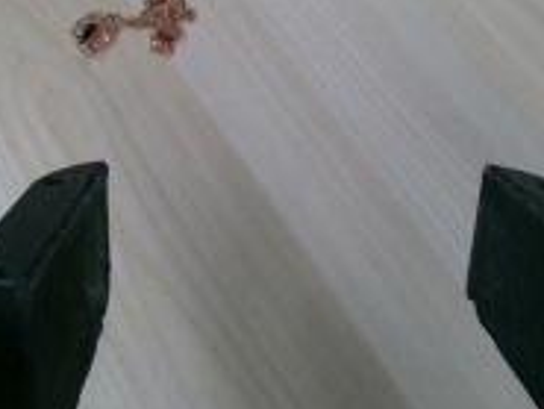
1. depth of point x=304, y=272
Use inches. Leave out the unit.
6.6
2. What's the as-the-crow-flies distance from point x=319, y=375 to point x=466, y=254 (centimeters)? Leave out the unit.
4.9
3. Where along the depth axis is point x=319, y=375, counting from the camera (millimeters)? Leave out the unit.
163
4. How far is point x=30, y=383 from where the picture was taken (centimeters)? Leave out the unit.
7.0
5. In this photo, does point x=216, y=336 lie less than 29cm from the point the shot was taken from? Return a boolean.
true
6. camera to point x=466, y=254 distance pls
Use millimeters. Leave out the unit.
170
